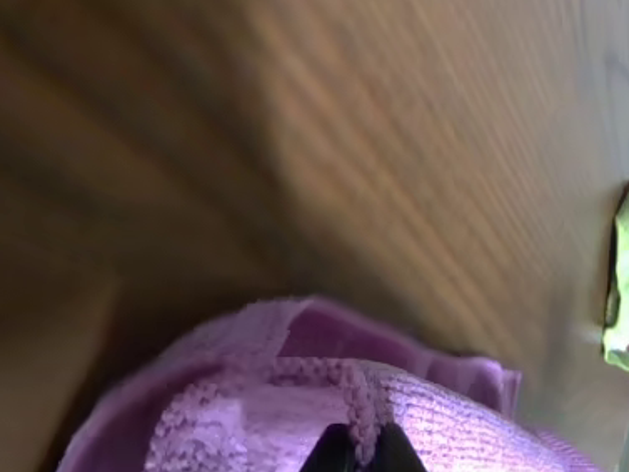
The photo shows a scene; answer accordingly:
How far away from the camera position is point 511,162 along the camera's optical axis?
27.4cm

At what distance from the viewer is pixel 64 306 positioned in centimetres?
11.2

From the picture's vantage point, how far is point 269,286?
15.6 cm

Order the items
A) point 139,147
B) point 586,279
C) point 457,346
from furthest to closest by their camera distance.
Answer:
1. point 586,279
2. point 457,346
3. point 139,147

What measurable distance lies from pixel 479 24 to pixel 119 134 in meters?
0.165

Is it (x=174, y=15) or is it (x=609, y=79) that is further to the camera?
(x=609, y=79)

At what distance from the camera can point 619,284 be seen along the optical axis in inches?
19.57

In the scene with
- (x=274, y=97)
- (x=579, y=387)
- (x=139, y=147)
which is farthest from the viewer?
(x=579, y=387)

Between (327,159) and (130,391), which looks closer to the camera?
(130,391)

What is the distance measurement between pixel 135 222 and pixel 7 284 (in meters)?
0.028

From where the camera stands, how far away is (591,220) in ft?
1.393

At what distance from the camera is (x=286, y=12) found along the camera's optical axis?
0.142m

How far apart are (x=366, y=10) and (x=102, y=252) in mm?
105

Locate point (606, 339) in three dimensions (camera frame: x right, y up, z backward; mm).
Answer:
(307, -109, -542)

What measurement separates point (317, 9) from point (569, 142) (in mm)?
254

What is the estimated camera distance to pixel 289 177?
154 mm

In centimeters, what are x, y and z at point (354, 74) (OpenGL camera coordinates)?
(1.3, 4.9, -16.7)

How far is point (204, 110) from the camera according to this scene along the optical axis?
130 millimetres

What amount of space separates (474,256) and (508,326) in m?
0.082

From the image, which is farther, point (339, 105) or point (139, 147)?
point (339, 105)

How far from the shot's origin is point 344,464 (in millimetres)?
74

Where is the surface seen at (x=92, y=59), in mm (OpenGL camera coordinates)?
(-42, 34, -108)

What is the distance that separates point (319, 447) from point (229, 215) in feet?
0.242
